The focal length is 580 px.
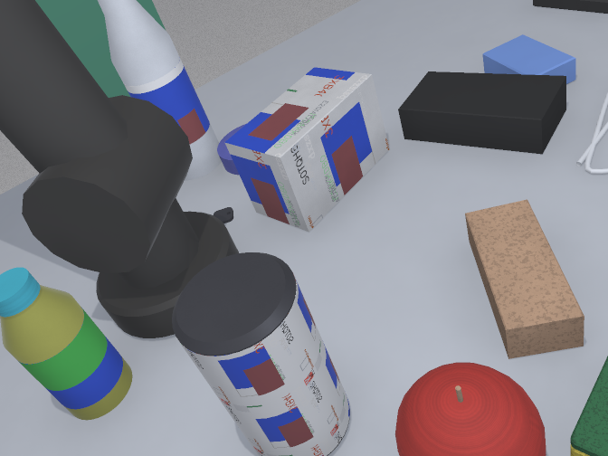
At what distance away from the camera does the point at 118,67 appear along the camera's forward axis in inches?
21.12

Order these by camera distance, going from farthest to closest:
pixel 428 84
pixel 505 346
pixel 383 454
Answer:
pixel 428 84 → pixel 505 346 → pixel 383 454

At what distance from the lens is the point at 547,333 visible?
340mm

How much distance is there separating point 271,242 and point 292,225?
0.077 feet

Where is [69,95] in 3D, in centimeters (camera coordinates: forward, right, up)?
(35.9, -14.6, 8.2)

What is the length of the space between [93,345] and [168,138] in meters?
0.154

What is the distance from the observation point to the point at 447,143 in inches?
20.88

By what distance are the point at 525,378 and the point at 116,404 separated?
277 mm

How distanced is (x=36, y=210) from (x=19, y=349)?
91 mm

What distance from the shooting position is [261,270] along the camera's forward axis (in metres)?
0.295

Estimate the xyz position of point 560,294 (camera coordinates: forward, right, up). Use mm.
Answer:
(344, 150, -39)

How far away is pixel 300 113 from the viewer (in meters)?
0.485

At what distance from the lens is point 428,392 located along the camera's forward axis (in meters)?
0.285

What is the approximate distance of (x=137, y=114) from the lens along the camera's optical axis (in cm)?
41.5

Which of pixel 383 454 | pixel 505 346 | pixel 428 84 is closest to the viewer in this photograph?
pixel 383 454

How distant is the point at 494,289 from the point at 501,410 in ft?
0.348

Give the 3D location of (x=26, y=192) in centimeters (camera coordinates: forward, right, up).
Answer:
(37.4, -18.0, 2.3)

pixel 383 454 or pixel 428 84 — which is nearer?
pixel 383 454

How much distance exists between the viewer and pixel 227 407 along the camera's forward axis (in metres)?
0.310

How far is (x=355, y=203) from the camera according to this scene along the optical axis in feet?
1.666

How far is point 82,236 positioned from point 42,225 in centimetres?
2.8

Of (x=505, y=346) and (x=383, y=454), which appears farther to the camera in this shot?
(x=505, y=346)
